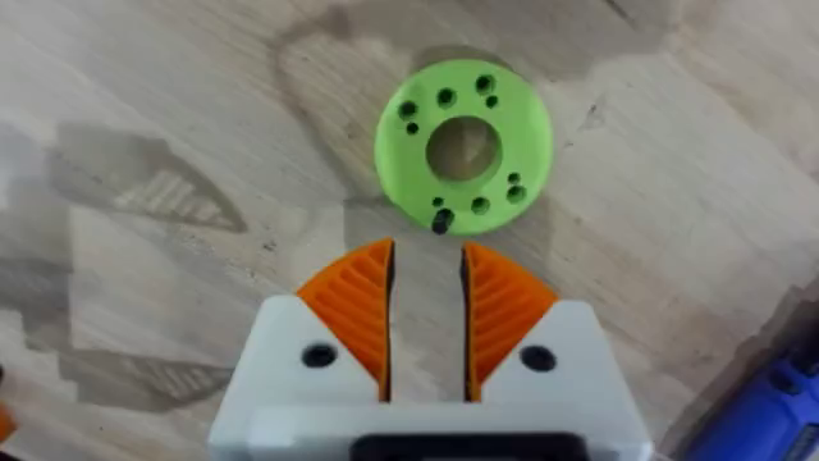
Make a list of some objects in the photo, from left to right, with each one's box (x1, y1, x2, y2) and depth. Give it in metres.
green round disc: [375, 60, 553, 234], 0.221 m
blue power tool: [685, 329, 819, 461], 0.283 m

